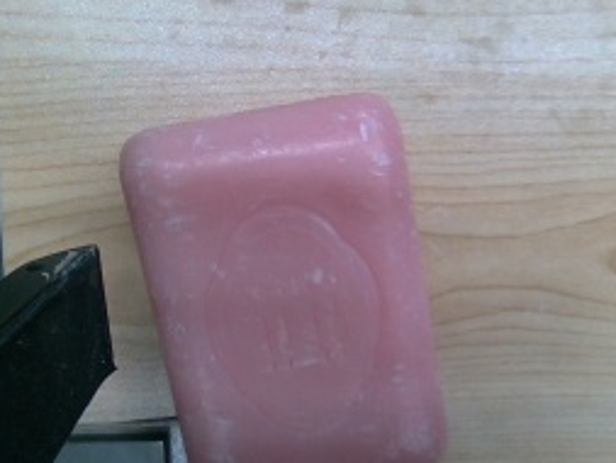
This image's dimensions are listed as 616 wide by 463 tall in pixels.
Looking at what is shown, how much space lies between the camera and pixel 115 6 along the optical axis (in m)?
0.118

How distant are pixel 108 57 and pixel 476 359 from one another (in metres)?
0.112

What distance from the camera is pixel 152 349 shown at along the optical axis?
126mm

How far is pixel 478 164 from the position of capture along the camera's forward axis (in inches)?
4.99

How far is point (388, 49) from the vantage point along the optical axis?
123mm

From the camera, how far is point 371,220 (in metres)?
0.095

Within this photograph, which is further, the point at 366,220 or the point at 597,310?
the point at 597,310

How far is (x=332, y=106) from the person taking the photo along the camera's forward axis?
0.096m

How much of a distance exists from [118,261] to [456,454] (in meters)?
0.097

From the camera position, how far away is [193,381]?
0.096 metres

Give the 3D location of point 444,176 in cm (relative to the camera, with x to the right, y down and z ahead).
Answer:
(3.3, -1.3, 12.6)

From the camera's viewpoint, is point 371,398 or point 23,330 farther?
point 371,398

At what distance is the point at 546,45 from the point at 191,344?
105 mm

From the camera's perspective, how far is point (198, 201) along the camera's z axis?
0.303 ft

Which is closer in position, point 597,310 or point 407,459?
point 407,459

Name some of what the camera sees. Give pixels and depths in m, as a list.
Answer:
- wooden table (551, 110): 0.127 m
- pink soap bar (286, 303): 0.095 m

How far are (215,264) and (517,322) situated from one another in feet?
0.263

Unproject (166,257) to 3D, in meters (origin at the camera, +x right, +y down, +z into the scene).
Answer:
(-0.025, 0.005, 0.093)
